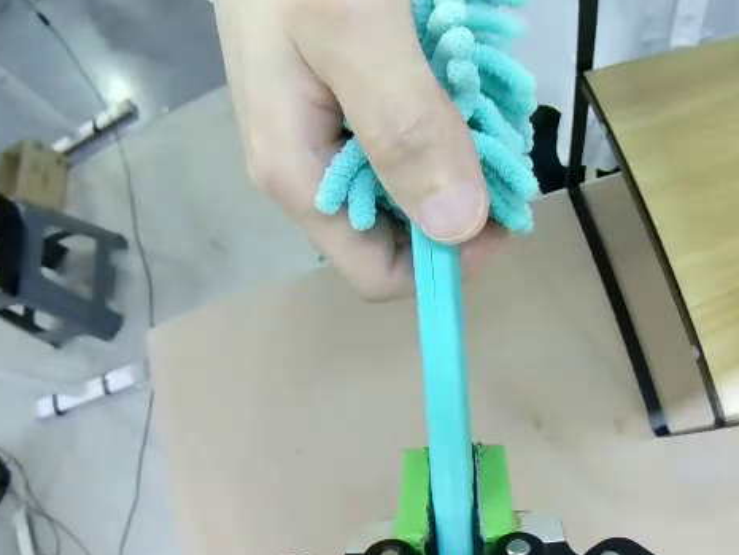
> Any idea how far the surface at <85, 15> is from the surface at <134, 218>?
Best guess: 1.27 m.
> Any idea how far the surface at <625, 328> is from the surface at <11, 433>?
Best guess: 1.94 m.
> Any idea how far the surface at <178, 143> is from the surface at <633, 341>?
Best guess: 1.73 m.
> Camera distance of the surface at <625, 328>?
The camera is 0.40 m from the surface at <625, 328>.
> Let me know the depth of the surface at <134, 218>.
Around 1.78 m.
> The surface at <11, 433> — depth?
Roughly 1.65 m from the viewpoint.
